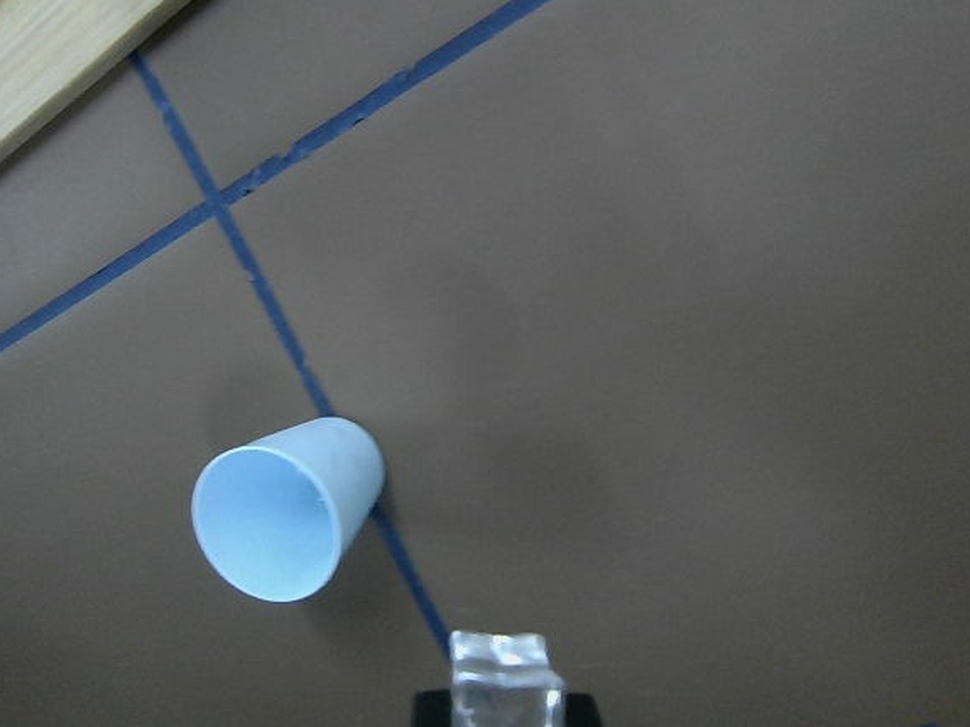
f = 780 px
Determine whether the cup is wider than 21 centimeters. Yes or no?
no
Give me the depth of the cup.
approximately 42.5 centimeters
